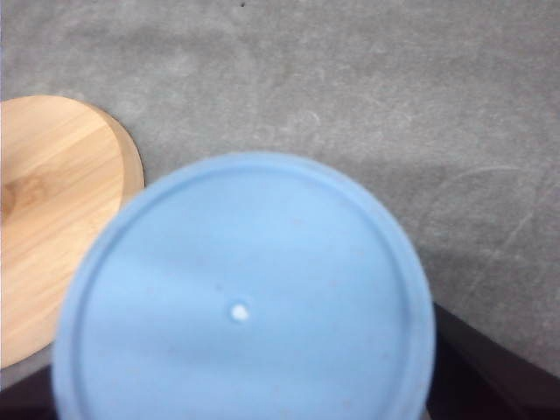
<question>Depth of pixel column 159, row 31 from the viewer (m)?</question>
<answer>0.252 m</answer>
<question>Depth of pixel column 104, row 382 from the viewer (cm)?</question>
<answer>6.2 cm</answer>
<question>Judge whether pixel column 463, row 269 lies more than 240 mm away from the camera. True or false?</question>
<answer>False</answer>
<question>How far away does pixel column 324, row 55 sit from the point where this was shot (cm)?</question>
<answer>22.2 cm</answer>
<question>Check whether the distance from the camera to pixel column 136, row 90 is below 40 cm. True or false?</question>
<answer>True</answer>
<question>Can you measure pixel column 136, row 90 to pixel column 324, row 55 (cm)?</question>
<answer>11.1 cm</answer>
